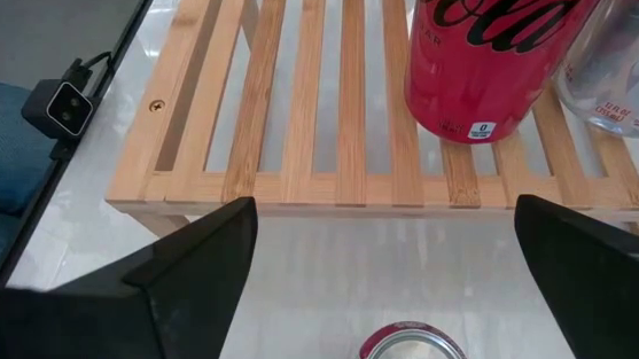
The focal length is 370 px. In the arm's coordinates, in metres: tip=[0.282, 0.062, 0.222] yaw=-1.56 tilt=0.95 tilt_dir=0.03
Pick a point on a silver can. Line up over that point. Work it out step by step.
Silver can: at (406, 342)
Spot straight below the gripper: (374, 336)
Error right in the picture ≈ 0.014 m
Error up in the picture ≈ -0.019 m
Picture right, in the arm's axes = (cos(yaw), sin(yaw)) = (cos(-1.56), sin(-1.56)) = (0.011, -1.000)
Picture up, in the arm's axes = (-sin(yaw), cos(yaw)) = (1.000, 0.011)
Move = error right × picture right + error up × picture up = 0.014 × (0.011, -1.000) + (-0.019) × (1.000, 0.011) = (-0.019, -0.014) m
Target = tip + move = (0.282, 0.062) + (-0.019, -0.014) = (0.263, 0.048) m
Distance to move = √((-0.019)² + (-0.014)²) = 0.024 m
Lined up to begin with (within 0.02 m)? 0.024 ≥ 0.02, so no
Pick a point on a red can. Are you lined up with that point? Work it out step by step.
Red can: at (506, 2)
Spot straight below the gripper: (374, 336)
Error right in the picture ≈ 0.039 m
Error up in the picture ≈ 0.060 m
Picture right, in the arm's axes = (cos(yaw), sin(yaw)) = (cos(-1.56), sin(-1.56)) = (0.011, -1.000)
Picture up, in the arm's axes = (-sin(yaw), cos(yaw)) = (1.000, 0.011)
Move = error right × picture right + error up × picture up = 0.039 × (0.011, -1.000) + 0.060 × (1.000, 0.011) = (0.060, -0.038) m
Target = tip + move = (0.282, 0.062) + (0.060, -0.038) = (0.342, 0.024) m
Distance to move = √(0.060² + (-0.038)²) = 0.071 m
Lined up (within 0.02 m)? 0.071 ≥ 0.02, so no
